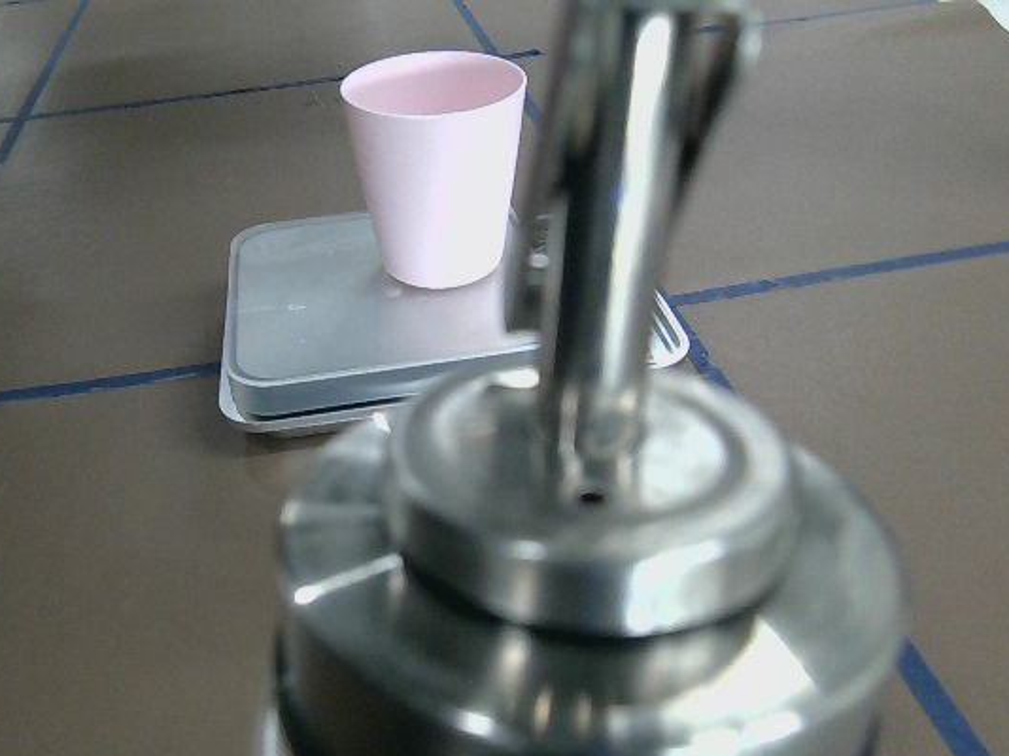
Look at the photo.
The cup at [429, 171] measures 0.065 meters across.
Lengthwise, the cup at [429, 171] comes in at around 0.103 meters.
